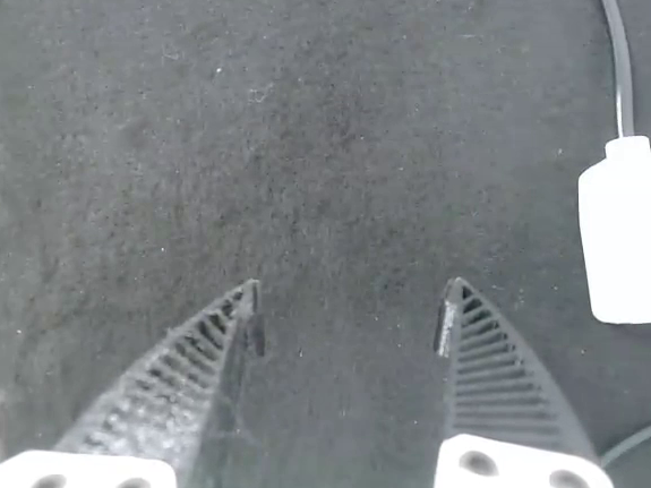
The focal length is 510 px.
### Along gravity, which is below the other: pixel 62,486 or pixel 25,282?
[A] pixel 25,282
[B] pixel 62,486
A

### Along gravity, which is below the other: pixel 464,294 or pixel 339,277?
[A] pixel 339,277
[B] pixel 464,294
A

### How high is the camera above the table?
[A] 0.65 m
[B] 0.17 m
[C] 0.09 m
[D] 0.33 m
B

